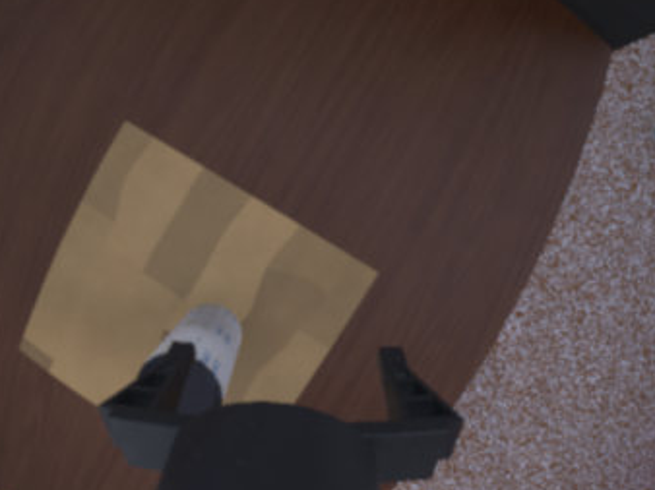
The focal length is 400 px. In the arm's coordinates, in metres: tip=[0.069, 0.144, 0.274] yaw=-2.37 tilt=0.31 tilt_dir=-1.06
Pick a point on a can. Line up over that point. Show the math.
Can: at (210, 355)
Where the gripper would land: (281, 275)
Offset right in the picture ≈ -0.044 m
Offset up in the picture ≈ -0.031 m
Picture right, in the arm's axes = (cos(yaw), sin(yaw)) = (cos(-2.37), sin(-2.37)) = (-0.717, -0.697)
Picture up, in the arm's axes = (-sin(yaw), cos(yaw)) = (0.697, -0.717)
Move = offset right · picture right + offset up · picture up = -0.044 · (-0.717, -0.697) + (-0.031) · (0.697, -0.717) = (0.010, 0.053) m
Goal = tip + move = (0.069, 0.144) + (0.010, 0.053) = (0.079, 0.197) m
Length of the move = √(0.010² + 0.053²) = 0.054 m
Lined up to begin with (within 0.02 m)? 0.054 ≥ 0.02, so no
